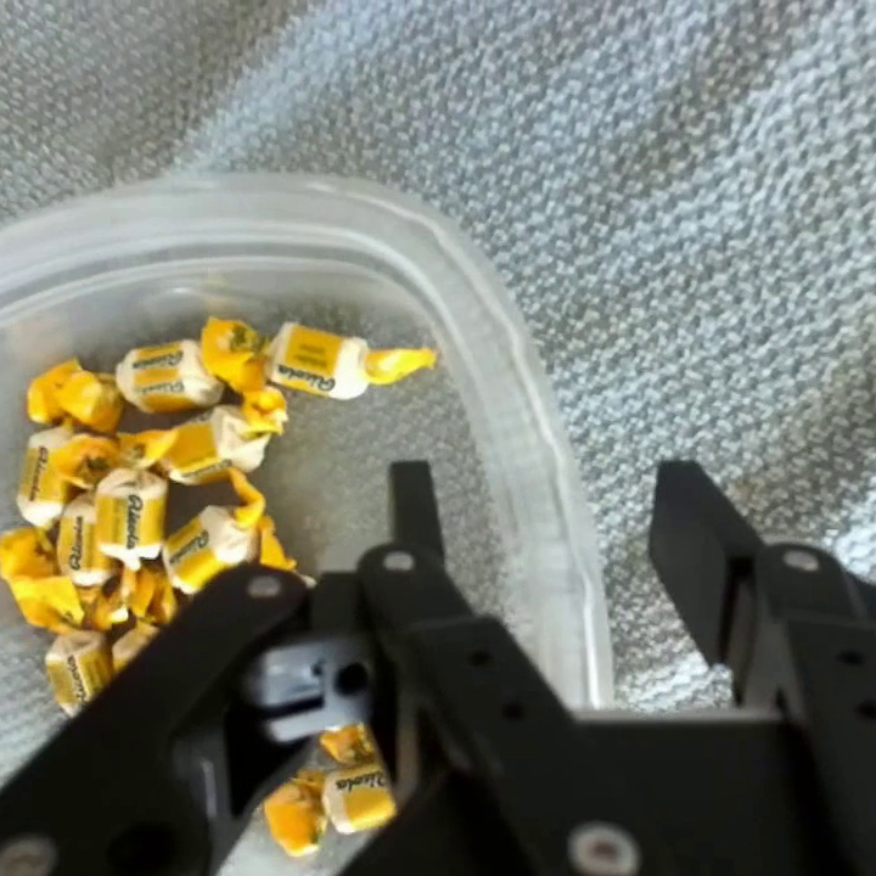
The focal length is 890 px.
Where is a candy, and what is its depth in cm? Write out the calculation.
Pixel: (320, 363)
Edges: (266, 351), (402, 378)
Size in pixels = sqrt((402 - 266)**2 + (378 - 351)**2) = 139 px
Physical size ~ 3.2 cm
Depth = focal length * physical size / size in pixels = 890 * 3.2 / 139 = 20.5 cm
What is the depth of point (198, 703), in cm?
9.6
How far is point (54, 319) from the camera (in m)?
0.207
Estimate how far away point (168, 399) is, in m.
0.216
